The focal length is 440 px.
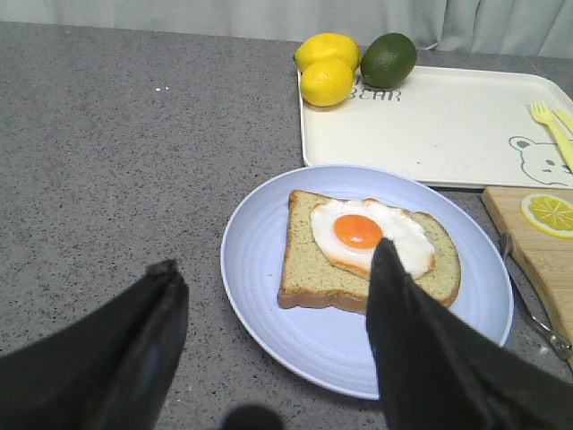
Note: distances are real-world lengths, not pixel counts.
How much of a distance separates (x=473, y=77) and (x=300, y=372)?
1.788 ft

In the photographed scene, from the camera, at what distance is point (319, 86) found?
0.531 metres

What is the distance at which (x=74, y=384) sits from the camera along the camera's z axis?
6.4cm

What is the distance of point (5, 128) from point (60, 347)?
0.495m

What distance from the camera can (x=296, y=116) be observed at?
0.545 metres

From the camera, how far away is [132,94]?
55.1 centimetres

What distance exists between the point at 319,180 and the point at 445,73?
1.146 feet

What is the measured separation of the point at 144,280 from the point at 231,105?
0.477 m

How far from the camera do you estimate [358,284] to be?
0.331 m

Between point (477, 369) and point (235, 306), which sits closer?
point (477, 369)

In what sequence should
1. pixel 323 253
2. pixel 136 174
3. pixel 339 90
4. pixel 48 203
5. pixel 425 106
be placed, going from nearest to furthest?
pixel 323 253 < pixel 48 203 < pixel 136 174 < pixel 339 90 < pixel 425 106

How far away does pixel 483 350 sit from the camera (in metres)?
0.078

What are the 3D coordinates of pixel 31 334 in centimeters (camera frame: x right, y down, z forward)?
(-17.6, 9.6, 30.5)

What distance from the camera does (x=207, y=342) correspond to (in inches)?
12.27

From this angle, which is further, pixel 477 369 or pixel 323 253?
pixel 323 253

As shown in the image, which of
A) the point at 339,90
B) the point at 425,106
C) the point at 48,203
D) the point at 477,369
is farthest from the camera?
the point at 425,106

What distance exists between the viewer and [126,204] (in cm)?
40.6

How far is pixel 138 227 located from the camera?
38.7 cm

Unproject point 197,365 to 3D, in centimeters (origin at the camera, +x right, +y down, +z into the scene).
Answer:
(-6.1, 11.5, 29.9)

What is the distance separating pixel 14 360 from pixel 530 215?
44.3 cm

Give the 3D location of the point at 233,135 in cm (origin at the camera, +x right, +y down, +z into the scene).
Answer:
(-6.2, -6.8, 50.3)

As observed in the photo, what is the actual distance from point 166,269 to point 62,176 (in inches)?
14.98

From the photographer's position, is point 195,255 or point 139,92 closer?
point 195,255
